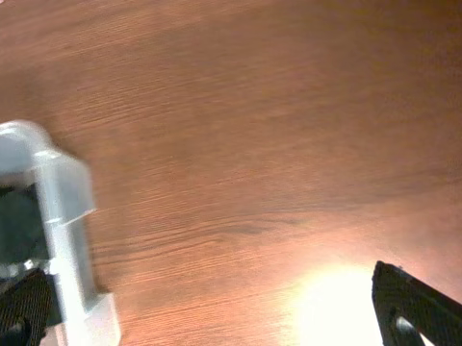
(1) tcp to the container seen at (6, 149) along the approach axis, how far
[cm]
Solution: 20.8 cm
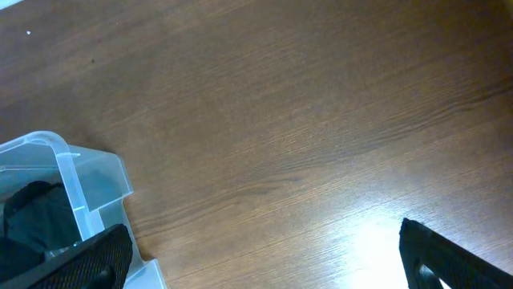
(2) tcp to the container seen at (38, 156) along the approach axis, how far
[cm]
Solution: 18.3 cm
